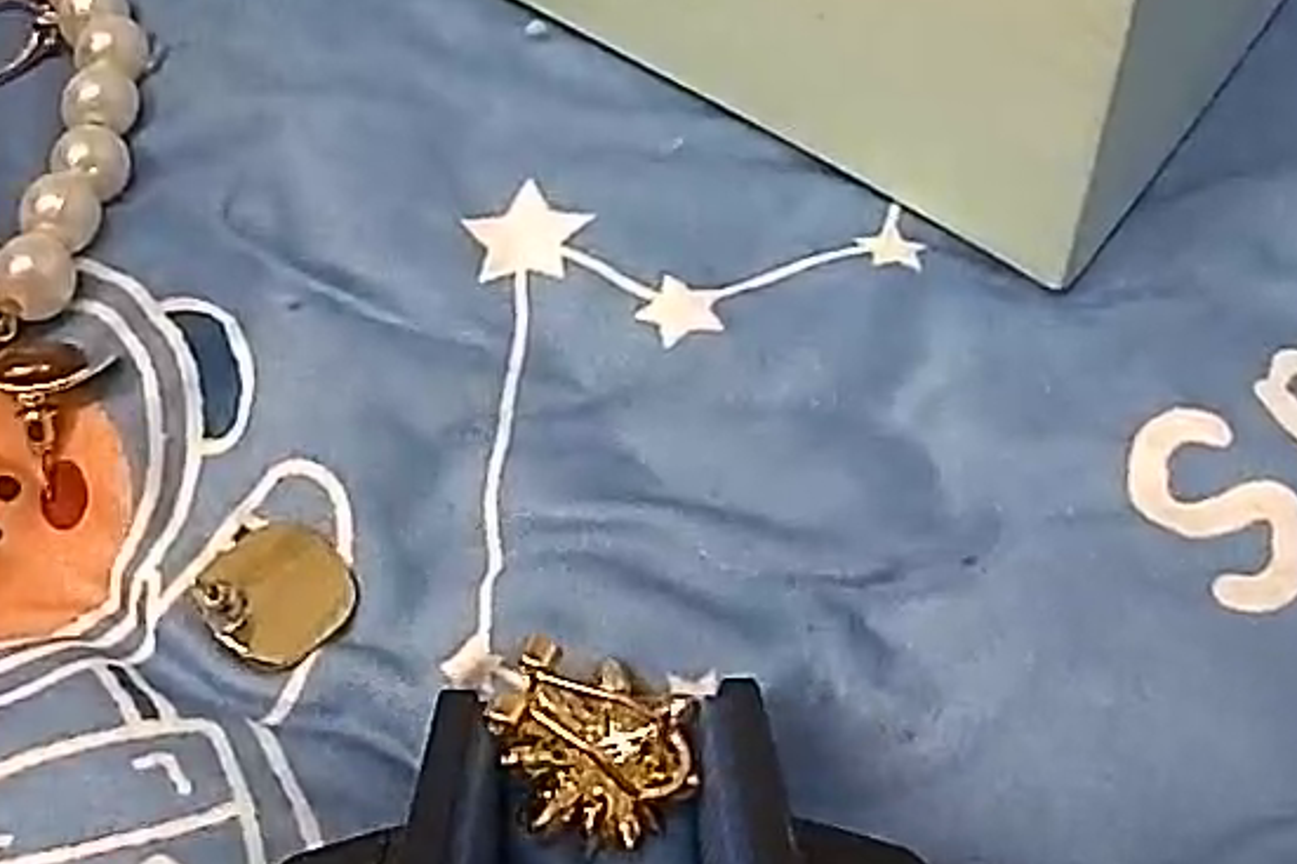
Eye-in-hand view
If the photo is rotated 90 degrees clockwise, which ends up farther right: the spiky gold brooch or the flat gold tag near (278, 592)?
the flat gold tag
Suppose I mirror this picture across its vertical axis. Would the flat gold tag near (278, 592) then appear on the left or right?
right
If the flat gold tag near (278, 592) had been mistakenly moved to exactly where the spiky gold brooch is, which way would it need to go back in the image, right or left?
left
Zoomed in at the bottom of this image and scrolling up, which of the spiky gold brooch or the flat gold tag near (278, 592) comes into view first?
the spiky gold brooch
